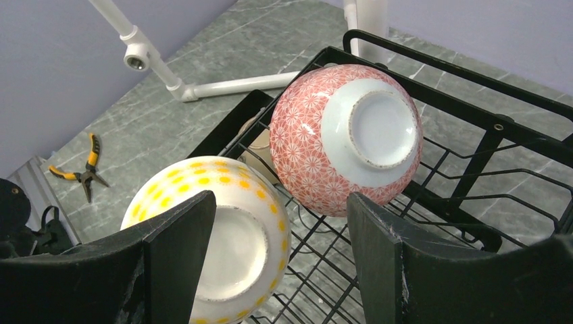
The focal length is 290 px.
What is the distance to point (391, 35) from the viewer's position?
58.5 centimetres

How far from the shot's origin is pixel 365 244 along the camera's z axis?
0.364ft

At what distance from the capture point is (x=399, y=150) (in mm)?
176

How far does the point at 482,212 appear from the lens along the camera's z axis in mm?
398

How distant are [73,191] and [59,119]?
0.17 meters

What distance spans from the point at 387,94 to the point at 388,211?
9.1 centimetres

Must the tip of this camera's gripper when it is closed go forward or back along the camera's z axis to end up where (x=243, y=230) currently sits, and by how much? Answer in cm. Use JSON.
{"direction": "forward", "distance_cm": 2.1}

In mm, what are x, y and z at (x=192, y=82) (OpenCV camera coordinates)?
(-221, -173, 648)

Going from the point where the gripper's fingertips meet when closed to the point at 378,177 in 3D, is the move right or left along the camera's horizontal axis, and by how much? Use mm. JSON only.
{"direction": "right", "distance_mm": 59}

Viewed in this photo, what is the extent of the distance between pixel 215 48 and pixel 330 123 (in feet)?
1.98

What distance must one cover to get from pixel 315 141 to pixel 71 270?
0.463 feet

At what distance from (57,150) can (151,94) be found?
0.819 feet

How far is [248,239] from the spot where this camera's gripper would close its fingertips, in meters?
0.04

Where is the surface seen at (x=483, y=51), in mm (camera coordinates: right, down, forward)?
(329, -187, 498)

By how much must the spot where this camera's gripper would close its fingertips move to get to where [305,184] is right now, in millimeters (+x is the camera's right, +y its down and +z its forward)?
(15, -3, 43)

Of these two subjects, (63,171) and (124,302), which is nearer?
(124,302)

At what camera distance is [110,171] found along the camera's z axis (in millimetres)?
581

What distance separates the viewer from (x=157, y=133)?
0.60m

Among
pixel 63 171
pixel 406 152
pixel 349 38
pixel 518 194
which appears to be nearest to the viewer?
pixel 406 152

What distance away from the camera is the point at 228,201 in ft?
0.56

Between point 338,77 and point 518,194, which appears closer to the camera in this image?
point 338,77

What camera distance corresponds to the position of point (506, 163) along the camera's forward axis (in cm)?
42.0

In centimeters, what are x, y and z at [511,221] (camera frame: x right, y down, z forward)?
(29.1, 8.0, 38.5)

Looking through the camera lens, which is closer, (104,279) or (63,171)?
(104,279)

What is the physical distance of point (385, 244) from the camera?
0.09 meters

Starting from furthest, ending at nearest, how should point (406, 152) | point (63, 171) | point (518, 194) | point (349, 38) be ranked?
point (63, 171) > point (518, 194) > point (349, 38) > point (406, 152)

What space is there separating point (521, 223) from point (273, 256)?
1.226ft
